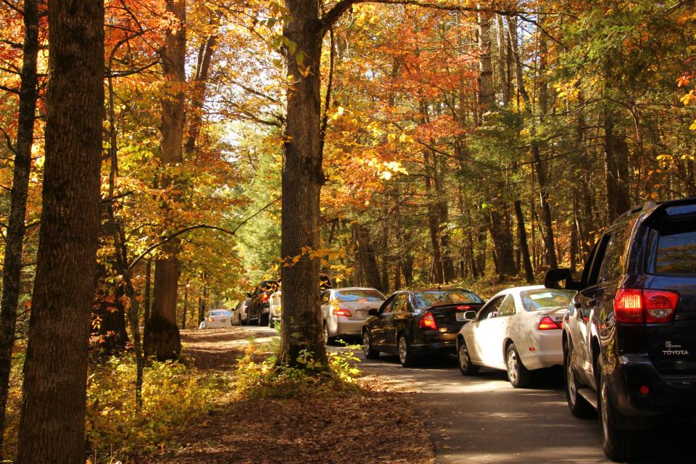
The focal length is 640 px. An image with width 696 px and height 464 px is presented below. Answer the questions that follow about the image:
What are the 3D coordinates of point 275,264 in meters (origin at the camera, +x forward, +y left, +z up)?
(13.02, 1.47, -0.67)

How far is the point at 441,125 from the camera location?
83.7 ft

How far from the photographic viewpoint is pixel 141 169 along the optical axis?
1582 cm

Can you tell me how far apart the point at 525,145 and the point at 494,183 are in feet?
6.84

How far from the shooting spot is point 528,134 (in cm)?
2036

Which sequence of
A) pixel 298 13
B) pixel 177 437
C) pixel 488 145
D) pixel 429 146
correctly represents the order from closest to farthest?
pixel 177 437 < pixel 298 13 < pixel 488 145 < pixel 429 146

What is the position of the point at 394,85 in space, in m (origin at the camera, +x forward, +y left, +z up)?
(25.17, -1.84, 5.78)

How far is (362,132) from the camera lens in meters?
20.3

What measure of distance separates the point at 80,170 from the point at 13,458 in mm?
5024

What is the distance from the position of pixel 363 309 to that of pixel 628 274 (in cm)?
1459

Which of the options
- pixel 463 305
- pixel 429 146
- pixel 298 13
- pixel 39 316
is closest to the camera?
pixel 39 316

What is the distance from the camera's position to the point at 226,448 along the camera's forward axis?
7332mm

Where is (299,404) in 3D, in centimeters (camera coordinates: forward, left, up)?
(951, 72, -256)

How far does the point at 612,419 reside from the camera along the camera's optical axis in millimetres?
5172

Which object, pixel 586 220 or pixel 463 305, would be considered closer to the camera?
pixel 463 305

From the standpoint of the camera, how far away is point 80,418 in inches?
207

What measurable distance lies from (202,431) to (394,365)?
695cm

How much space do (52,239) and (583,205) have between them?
2443cm

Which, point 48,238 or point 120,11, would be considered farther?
point 120,11

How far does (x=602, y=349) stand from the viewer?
212 inches

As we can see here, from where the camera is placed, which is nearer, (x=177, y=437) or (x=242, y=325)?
(x=177, y=437)

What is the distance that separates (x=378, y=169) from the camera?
1070 cm

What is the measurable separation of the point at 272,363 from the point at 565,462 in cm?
657
